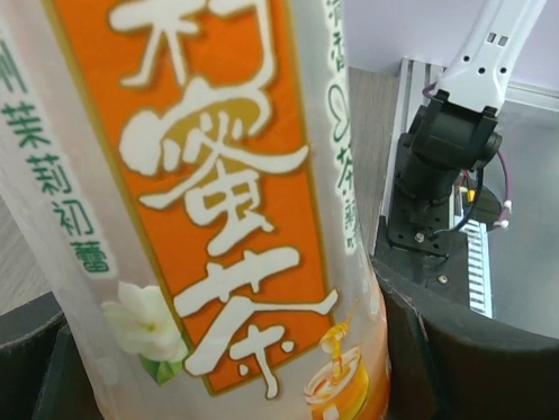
[request] Give the depth of the spot at <60, 252> relative to the camera. In inches, please. Roughly is fine. Format: JSON
[reply] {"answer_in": 2}
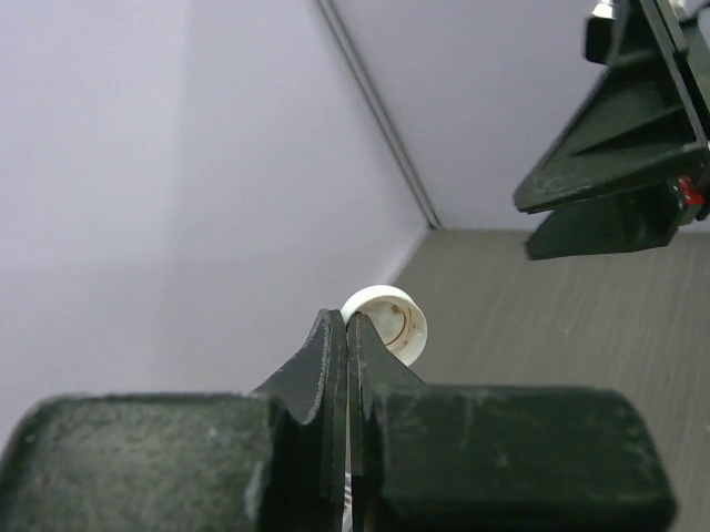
[request] Give the depth of the spot at <222, 197> relative to the camera. In inches, please. Roughly is fine. Format: JSON
[reply] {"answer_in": 30}
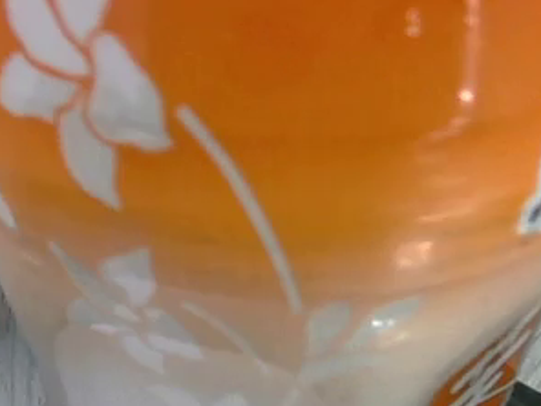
[request] Give the depth of the spot at <117, 255> relative to the camera. In inches, please. Roughly is fine. Format: JSON
[reply] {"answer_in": 2}
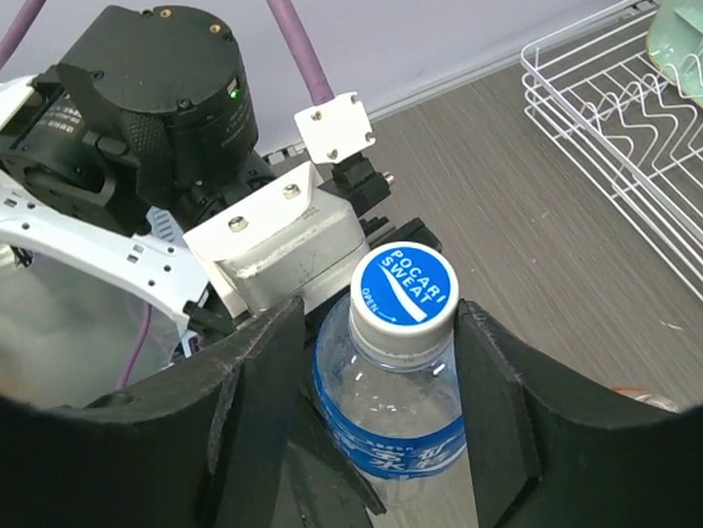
[request] Give the depth of the spot at <662, 83> relative to the camera. In inches, please. Roughly is fine. Format: JSON
[reply] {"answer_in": 26}
